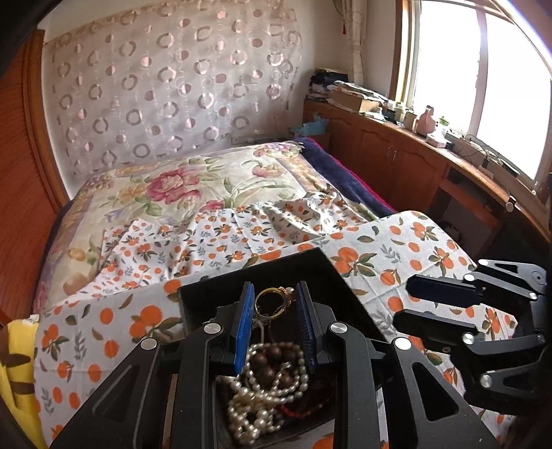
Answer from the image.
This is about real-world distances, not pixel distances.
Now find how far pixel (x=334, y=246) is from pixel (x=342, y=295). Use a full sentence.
A straight line from pixel (x=342, y=295) to pixel (x=334, y=246) would be 11.1cm long.
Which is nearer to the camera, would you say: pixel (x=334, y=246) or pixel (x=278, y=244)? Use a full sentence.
Comparing pixel (x=334, y=246) with pixel (x=278, y=244), the nearer to the camera is pixel (x=334, y=246).
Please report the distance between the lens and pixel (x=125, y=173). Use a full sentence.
The range from the camera to pixel (x=125, y=173) is 93.8cm.
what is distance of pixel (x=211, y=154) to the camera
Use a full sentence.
In camera coordinates, pixel (x=211, y=154) has a depth of 111.1cm.
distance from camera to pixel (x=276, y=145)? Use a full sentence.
The depth at pixel (x=276, y=145) is 124.2cm.
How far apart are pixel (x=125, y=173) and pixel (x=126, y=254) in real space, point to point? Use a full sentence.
The 3D distance between pixel (x=125, y=173) and pixel (x=126, y=254) comes to 71.2cm.
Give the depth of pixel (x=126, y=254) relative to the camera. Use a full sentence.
The camera is separated from pixel (x=126, y=254) by 50.9cm.
